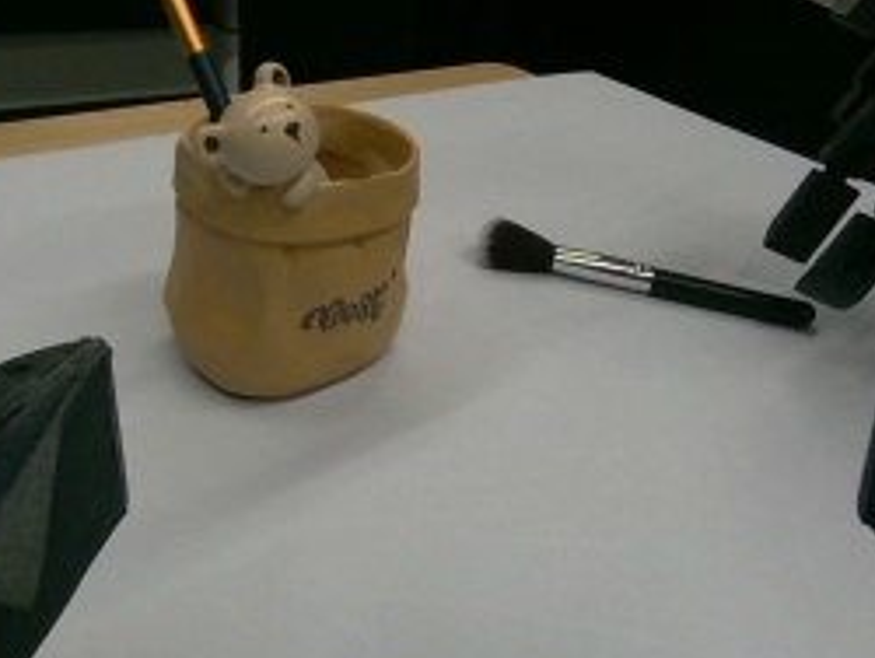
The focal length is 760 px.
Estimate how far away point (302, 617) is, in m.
0.190
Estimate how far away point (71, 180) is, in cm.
36.8
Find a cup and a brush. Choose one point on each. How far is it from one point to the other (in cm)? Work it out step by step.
Cup: pixel (288, 264), depth ≈ 22.7 cm
Brush: pixel (652, 278), depth ≈ 34.3 cm
Gap across the image ≈ 14.5 cm
Depth gap = 34.3 − 22.7 = 11.6 cm
Straight-line distance = √(gap across the image² + depth gap²) = √(14.5² + 11.6²) = 18.6 cm
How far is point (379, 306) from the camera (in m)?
0.258
